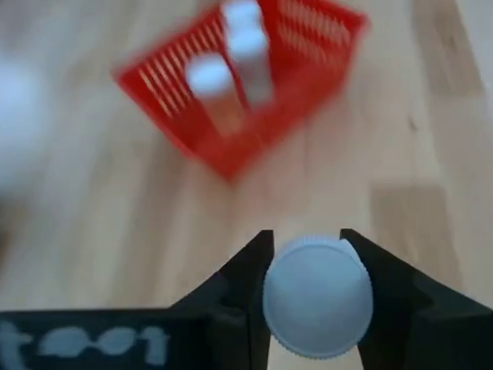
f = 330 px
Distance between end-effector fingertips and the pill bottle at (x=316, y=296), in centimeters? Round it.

3 cm

